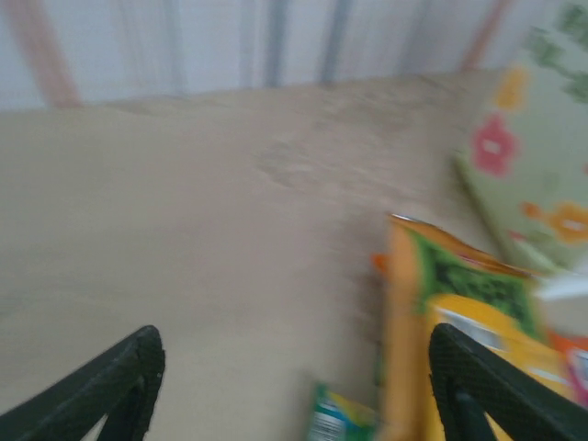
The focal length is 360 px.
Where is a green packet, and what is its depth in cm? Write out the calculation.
Position in the image: (340, 418)
Edge pixels: (313, 412), (375, 412)
Size in the image = 375 − 313 = 62 px
True size ≈ 4.7 cm
Distance from the camera = focal length × true size ÷ size in the image = 360 × 4.7 ÷ 62 = 27.3 cm
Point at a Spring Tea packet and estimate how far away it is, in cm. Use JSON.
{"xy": [446, 282], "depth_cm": 27.2}
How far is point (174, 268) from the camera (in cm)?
33.0
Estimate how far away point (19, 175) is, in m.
0.368
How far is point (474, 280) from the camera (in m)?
0.286
